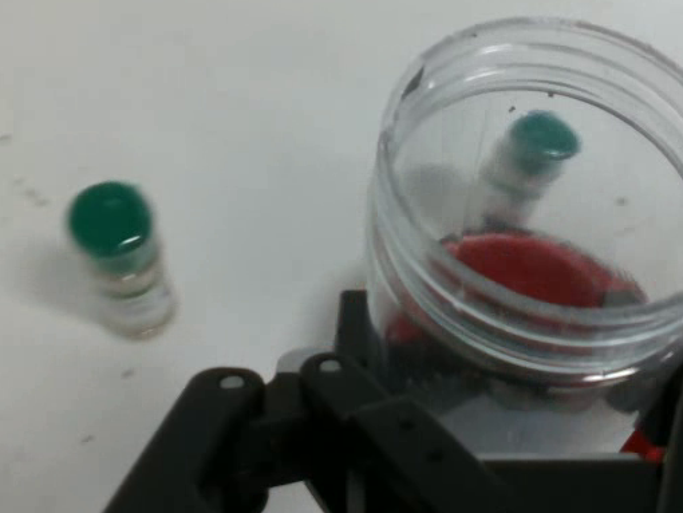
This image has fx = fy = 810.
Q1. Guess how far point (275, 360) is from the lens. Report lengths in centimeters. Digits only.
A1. 44.2

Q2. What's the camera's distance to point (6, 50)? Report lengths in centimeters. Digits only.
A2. 50.9

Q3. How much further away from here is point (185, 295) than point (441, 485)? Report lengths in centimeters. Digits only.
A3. 34.9

